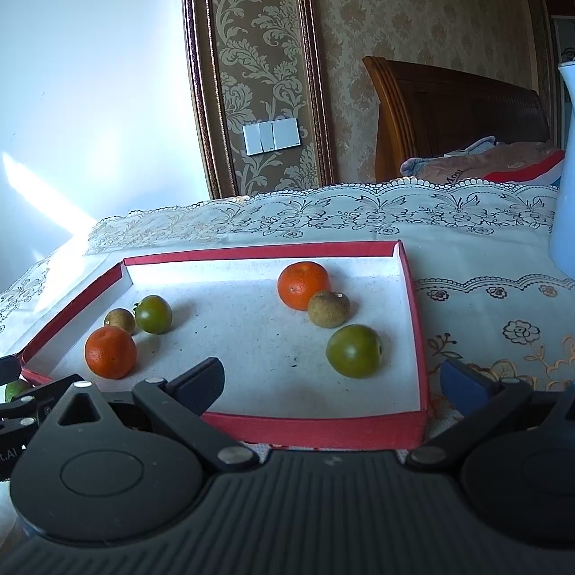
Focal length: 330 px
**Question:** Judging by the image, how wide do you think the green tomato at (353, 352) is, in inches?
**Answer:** approximately 1.3 inches

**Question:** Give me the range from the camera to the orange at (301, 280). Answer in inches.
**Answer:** approximately 10.1 inches

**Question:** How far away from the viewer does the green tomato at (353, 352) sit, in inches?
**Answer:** approximately 7.4 inches

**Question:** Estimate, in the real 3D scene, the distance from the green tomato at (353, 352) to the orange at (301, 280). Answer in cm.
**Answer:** approximately 8.8 centimetres

